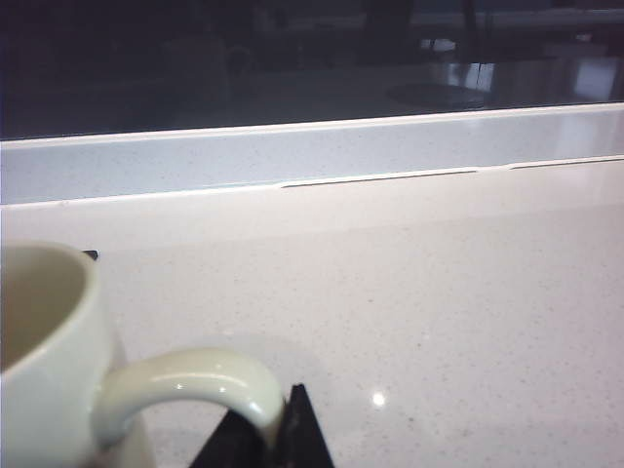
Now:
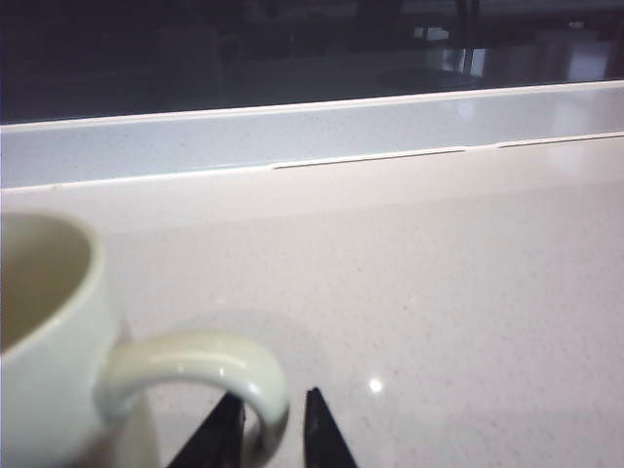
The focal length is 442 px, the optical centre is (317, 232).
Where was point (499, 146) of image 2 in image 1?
[511, 167]
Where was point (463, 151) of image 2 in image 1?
[474, 172]
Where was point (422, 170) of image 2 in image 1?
[432, 190]
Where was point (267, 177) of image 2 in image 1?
[275, 196]
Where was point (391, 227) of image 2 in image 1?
[400, 248]
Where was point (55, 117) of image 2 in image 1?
[65, 134]
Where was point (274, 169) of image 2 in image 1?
[283, 188]
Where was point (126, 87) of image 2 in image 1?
[136, 105]
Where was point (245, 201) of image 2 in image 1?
[251, 219]
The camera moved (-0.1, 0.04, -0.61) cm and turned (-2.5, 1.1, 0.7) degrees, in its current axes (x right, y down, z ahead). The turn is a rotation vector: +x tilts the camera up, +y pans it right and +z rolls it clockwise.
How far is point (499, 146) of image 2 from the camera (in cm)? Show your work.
Match in image 1: (511, 167)
Lens distortion: small
Without the rotation = (511, 167) rotated by (2.5, -1.1, -0.7) degrees = (501, 145)
Parallax in x = 501 - 499 = 2 px, too small to triangulate
Estimated depth ≈ 45.3 cm
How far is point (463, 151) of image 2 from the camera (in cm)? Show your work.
Match in image 1: (474, 172)
Lens distortion: small
Without the rotation = (474, 172) rotated by (2.5, -1.1, -0.7) degrees = (465, 151)
Parallax in x = 465 - 463 = 2 px, too small to triangulate
Estimated depth ≈ 44.7 cm
